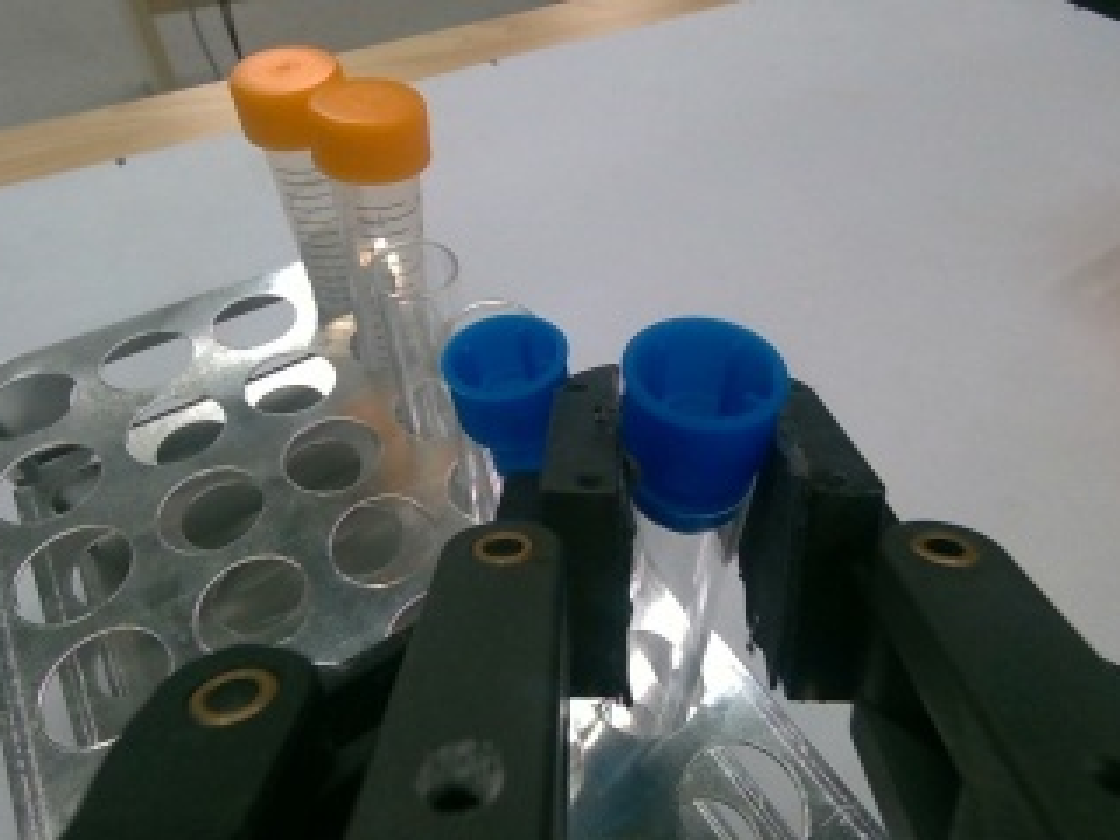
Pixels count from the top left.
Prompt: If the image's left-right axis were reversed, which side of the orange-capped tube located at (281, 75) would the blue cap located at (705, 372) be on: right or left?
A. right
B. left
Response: B

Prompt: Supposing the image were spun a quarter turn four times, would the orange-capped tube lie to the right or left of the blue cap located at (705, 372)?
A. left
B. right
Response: A

